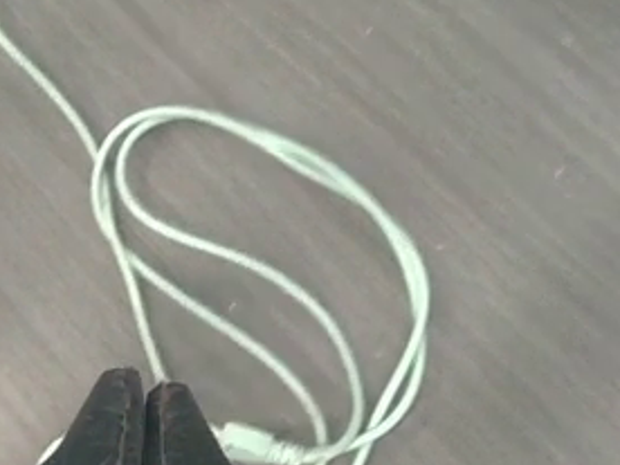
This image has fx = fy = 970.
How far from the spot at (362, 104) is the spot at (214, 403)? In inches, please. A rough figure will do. The estimated distance from the spot at (362, 104) to the spot at (214, 403) is 5 inches.
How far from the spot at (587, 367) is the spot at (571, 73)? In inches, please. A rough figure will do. The estimated distance from the spot at (587, 367) to the spot at (571, 73) is 5 inches.
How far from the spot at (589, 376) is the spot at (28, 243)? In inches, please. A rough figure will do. The estimated distance from the spot at (589, 376) to the spot at (28, 243) is 9 inches.
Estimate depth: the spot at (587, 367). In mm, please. The distance between the lens and the spot at (587, 367) is 380 millimetres.
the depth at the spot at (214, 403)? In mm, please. The spot at (214, 403) sits 391 millimetres from the camera.
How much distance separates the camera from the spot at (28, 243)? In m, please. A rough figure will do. In camera coordinates, the spot at (28, 243) has a depth of 0.42 metres.
